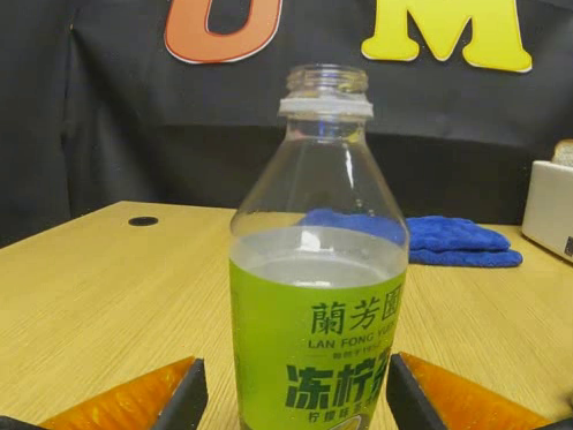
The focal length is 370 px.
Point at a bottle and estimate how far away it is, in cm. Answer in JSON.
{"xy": [318, 250], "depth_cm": 10.3}
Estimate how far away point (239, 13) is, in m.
0.622
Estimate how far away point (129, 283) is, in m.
0.360
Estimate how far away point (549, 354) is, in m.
0.236
